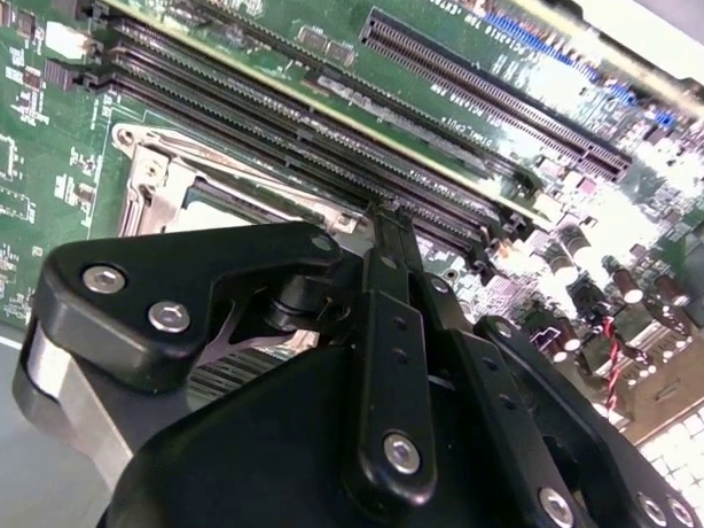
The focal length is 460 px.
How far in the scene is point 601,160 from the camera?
0.451 feet

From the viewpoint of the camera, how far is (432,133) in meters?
0.138

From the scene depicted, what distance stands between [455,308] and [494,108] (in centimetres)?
5.9

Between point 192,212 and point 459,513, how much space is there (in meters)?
0.130

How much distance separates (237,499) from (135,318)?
31 millimetres

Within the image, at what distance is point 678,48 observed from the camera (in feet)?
0.213

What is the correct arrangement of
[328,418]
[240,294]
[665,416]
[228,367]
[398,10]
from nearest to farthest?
1. [328,418]
2. [240,294]
3. [398,10]
4. [665,416]
5. [228,367]

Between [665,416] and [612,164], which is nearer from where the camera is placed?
[612,164]

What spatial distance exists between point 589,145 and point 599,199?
28 millimetres

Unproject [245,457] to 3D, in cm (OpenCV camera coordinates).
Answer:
(-1.4, 2.6, 6.1)

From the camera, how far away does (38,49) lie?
0.140 m

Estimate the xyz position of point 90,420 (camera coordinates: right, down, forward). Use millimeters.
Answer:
(-40, 24, 69)

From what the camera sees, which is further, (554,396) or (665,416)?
(665,416)

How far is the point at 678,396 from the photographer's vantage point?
0.159 m

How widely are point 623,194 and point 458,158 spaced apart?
6.7 cm

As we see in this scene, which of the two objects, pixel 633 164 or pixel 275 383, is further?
pixel 633 164

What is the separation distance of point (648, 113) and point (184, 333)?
0.474ft

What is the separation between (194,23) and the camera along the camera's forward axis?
11.3cm

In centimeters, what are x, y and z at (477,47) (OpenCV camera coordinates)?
(3.6, -6.2, 12.9)

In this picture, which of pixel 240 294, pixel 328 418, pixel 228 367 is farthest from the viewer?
pixel 228 367

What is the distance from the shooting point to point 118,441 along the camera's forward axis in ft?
0.210

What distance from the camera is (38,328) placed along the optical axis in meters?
0.072

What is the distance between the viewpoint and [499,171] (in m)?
0.144
